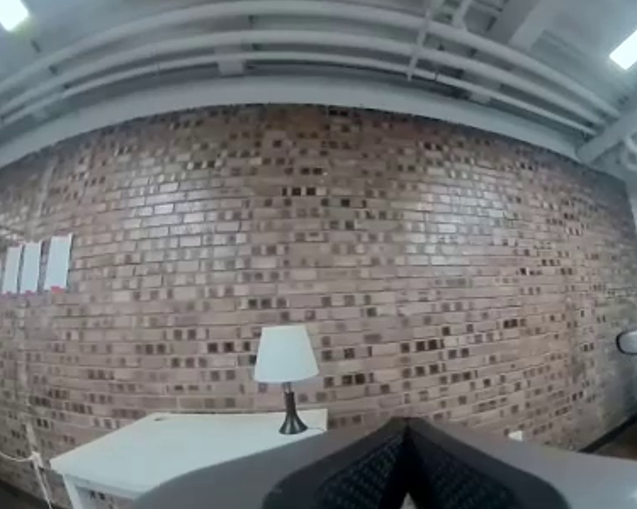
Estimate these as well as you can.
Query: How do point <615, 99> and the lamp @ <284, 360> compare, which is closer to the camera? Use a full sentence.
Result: Comparing how far point <615, 99> and the lamp @ <284, 360> are from the camera, the nearer is the lamp @ <284, 360>.
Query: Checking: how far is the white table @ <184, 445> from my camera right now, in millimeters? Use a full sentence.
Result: In camera coordinates, the white table @ <184, 445> has a depth of 713 mm.
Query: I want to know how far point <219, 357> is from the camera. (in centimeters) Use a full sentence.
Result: The distance between the lens and point <219, 357> is 112.1 cm.
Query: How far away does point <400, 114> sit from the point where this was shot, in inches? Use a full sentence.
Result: The depth of point <400, 114> is 60.3 in.
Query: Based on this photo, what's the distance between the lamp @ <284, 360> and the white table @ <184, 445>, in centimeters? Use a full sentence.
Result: The direct distance between the lamp @ <284, 360> and the white table @ <184, 445> works out to 45.2 cm.
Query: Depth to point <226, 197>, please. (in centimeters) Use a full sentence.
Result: Measured from the camera, point <226, 197> is 134.8 cm away.
